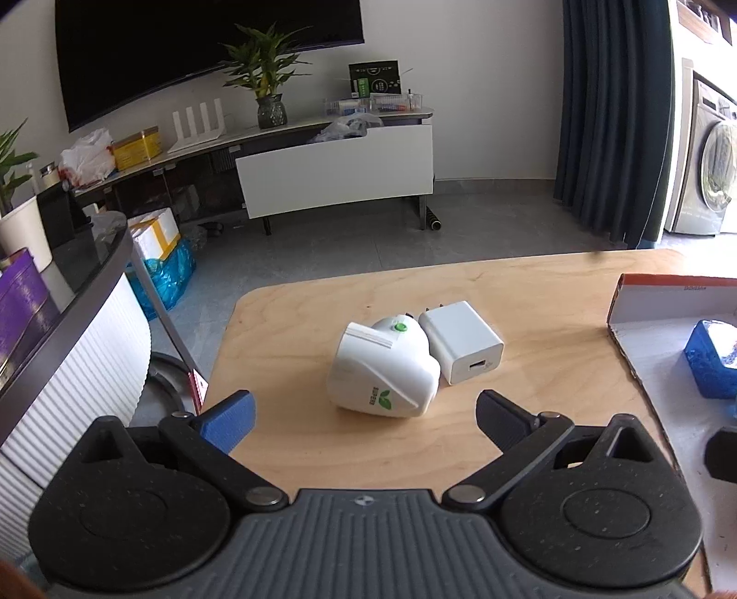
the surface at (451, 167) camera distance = 1382 mm
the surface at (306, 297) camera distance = 300 mm
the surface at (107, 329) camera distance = 345 mm
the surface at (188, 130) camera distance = 1089 mm
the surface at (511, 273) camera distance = 297 mm
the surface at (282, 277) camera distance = 1049 mm
